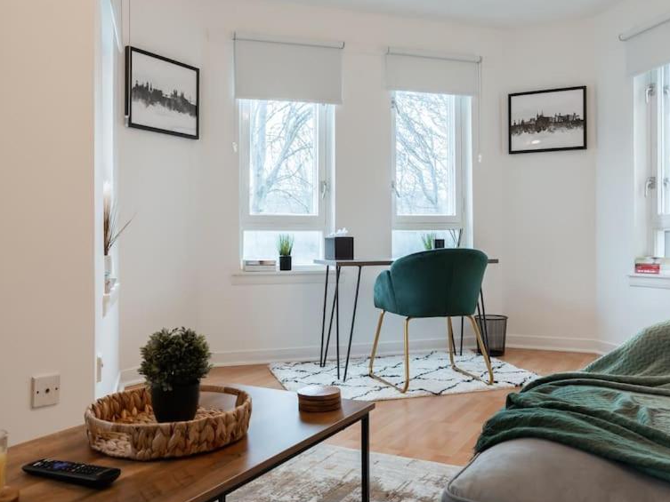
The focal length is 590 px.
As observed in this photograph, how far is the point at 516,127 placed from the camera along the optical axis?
478cm

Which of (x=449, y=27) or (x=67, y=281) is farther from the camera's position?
(x=449, y=27)

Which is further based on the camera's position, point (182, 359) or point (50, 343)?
point (50, 343)

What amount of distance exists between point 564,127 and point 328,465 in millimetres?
3478

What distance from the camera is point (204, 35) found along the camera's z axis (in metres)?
4.25

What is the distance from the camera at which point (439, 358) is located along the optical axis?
440cm

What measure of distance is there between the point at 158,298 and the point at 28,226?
81.7 inches

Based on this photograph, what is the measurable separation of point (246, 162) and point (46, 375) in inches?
105

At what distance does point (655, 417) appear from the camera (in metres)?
1.24

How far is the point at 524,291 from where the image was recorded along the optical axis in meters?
4.82

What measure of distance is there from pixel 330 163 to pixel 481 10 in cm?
165

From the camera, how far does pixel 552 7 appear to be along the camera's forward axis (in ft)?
14.4

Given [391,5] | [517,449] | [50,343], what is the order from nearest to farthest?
[517,449], [50,343], [391,5]

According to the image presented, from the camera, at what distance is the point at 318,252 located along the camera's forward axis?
4599mm

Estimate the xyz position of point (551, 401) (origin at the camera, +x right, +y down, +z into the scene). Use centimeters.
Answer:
(48, 33, 130)

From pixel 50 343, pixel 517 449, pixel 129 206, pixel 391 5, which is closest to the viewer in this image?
pixel 517 449

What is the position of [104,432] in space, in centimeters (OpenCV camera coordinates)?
(-44, 35, 118)

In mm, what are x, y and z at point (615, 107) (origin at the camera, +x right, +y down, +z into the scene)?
(2092, -1076, 4321)

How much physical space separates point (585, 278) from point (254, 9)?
3.25m

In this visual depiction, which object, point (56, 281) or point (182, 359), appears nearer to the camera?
point (182, 359)

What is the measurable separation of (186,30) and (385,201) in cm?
187

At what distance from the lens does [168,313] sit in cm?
401

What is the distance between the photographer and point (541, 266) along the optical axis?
4761mm
